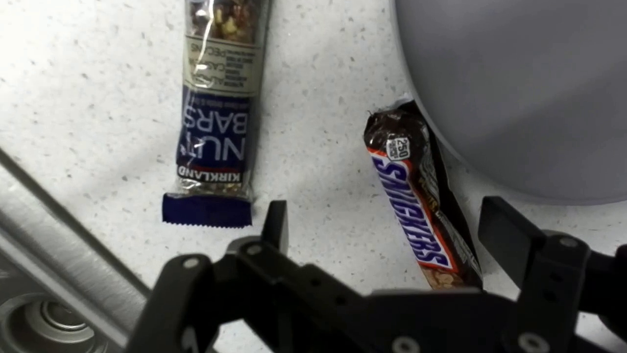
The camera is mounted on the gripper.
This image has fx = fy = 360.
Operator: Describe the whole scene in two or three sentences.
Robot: A black gripper reaches in from the bottom of the photo over a pale speckled surface, with its fingers on either side of a Snickers bar. A Kirkland nut bar with a dark blue end lies to the left, and part of a round grey dish or plate fills the upper right. A metallic edge crosses the lower left corner.
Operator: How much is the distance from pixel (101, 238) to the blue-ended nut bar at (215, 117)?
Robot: approx. 10.6 centimetres
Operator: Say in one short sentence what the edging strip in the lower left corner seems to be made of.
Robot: It seems to be made of shiny metal.
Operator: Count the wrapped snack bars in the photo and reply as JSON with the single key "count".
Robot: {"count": 2}
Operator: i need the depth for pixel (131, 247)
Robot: approx. 20.8 centimetres
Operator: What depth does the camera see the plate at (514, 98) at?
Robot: approx. 19.4 centimetres
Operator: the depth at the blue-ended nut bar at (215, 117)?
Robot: approx. 16.5 centimetres
